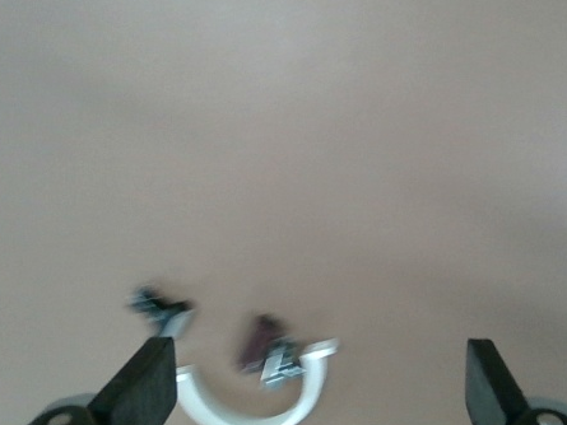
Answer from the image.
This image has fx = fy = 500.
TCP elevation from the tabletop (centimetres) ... 36.7
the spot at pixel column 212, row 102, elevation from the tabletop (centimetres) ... 0.0
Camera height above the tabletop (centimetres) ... 51.9
